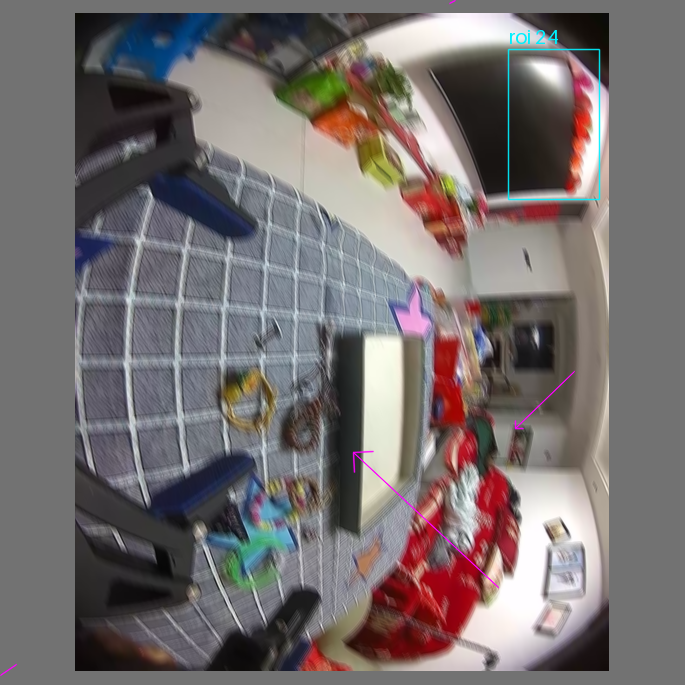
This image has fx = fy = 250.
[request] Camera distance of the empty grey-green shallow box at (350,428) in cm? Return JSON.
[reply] {"answer_cm": 29}
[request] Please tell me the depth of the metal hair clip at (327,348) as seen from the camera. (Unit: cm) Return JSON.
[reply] {"answer_cm": 28}
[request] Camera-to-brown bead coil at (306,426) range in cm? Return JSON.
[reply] {"answer_cm": 26}
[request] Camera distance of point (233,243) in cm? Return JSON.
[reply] {"answer_cm": 20}
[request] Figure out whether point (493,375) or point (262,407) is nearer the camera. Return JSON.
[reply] {"answer": "point (262,407)"}
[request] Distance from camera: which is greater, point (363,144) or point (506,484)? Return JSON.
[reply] {"answer": "point (506,484)"}
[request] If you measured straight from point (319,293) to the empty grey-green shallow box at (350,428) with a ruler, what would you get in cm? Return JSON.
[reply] {"answer_cm": 16}
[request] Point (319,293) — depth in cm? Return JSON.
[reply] {"answer_cm": 28}
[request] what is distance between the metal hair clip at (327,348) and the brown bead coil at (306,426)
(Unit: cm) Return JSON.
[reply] {"answer_cm": 9}
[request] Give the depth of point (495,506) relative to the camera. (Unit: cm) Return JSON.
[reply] {"answer_cm": 174}
